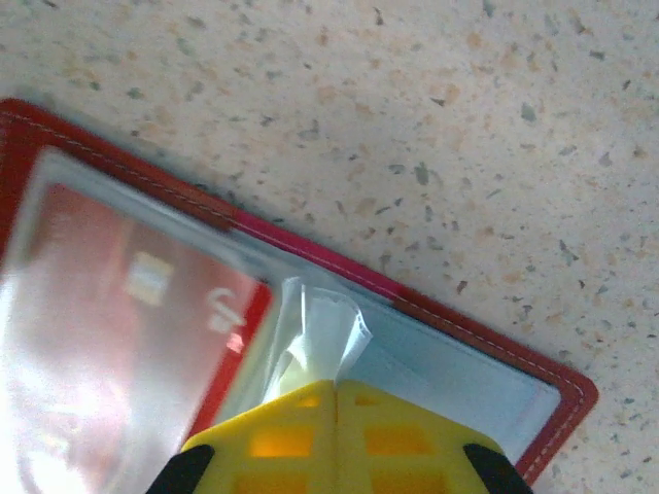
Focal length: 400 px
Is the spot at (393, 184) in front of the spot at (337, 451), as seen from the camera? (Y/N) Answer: N
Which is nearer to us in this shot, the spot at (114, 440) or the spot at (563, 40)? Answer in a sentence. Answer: Pretty sure it's the spot at (563, 40).
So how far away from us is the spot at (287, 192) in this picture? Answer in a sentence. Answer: I'd estimate 3.7 inches.
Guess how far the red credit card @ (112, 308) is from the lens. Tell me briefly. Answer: Estimated at 3.9 inches.
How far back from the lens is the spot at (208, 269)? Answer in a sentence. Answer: It's about 3.8 inches away.
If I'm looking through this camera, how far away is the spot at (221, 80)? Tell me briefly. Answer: Roughly 3.5 inches from the viewpoint.
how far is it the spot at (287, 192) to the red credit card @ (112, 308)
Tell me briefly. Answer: Estimated: 2.0 inches.
